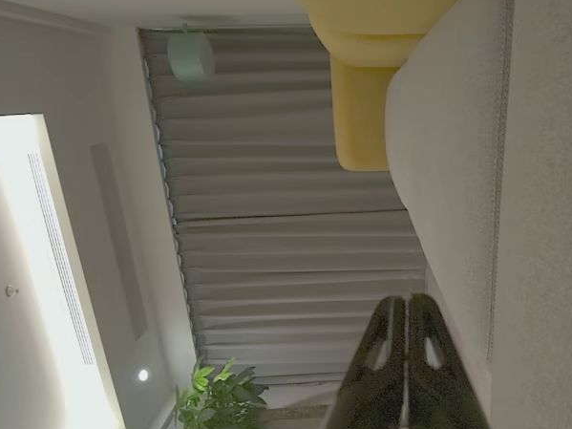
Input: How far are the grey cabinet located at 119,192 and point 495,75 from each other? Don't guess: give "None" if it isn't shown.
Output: None
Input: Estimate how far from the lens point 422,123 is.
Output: 0.94 meters
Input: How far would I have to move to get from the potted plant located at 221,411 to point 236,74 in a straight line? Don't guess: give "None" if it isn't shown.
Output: 2.42 meters
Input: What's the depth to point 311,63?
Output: 3.62 meters
